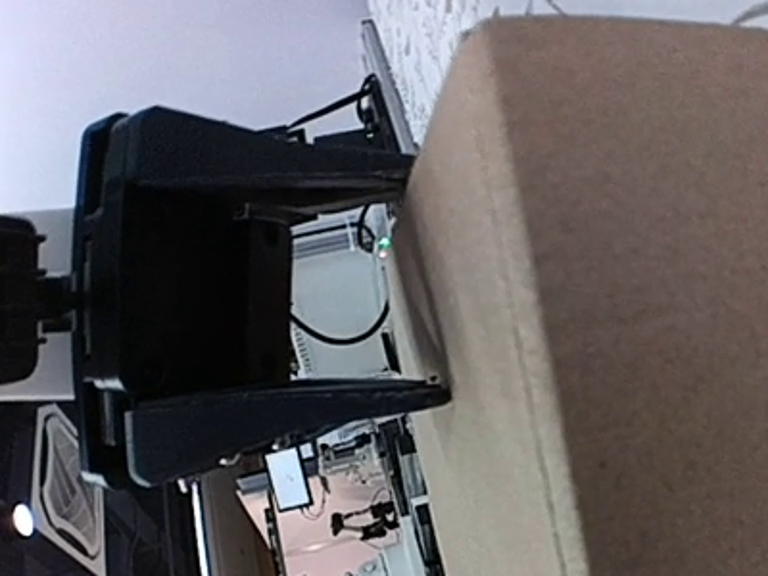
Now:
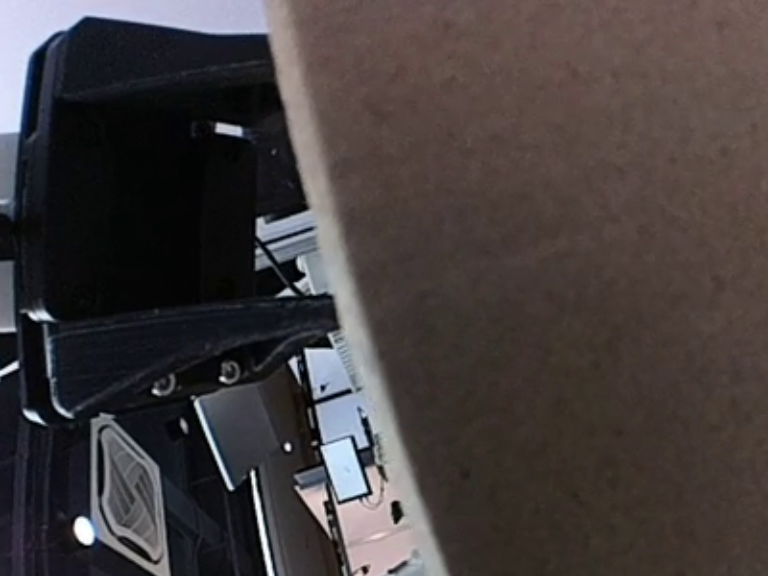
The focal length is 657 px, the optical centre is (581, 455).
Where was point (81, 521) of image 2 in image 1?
[21, 509]
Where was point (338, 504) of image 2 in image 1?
[279, 512]
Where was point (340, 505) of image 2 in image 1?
[281, 514]
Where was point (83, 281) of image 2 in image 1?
moved
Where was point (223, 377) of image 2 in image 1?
moved
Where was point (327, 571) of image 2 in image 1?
out of view
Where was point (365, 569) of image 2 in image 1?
out of view
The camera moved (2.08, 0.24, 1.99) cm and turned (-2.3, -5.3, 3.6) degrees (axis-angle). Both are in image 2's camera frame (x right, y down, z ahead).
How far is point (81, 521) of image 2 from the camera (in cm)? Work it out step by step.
Same point in image 1: (21, 509)
Lens distortion: too large to triangulate
Depth ≈ 264.6 cm
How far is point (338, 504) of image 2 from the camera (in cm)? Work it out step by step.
Same point in image 1: (279, 512)
Lens distortion: too large to triangulate
Depth ≈ 370.5 cm
